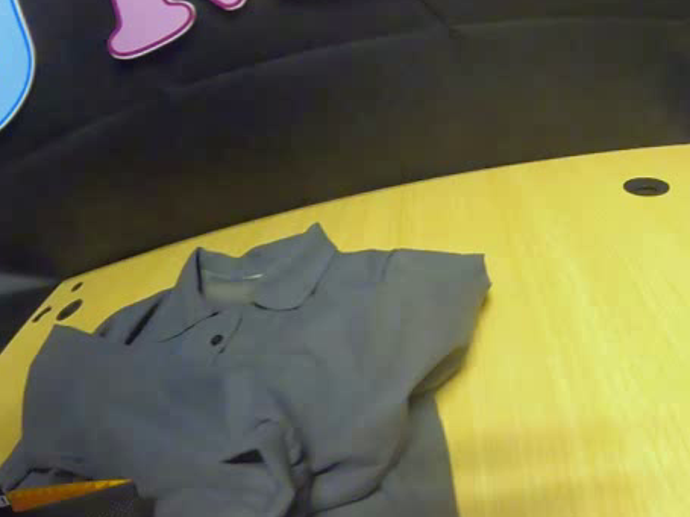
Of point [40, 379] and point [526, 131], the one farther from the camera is point [526, 131].
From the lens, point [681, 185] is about 422 millimetres away.
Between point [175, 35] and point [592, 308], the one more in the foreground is point [592, 308].
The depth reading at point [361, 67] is 522 millimetres.
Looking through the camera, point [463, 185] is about 584 millimetres away.
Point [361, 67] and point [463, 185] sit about 206 millimetres from each other.
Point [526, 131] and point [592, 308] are 351 millimetres apart.
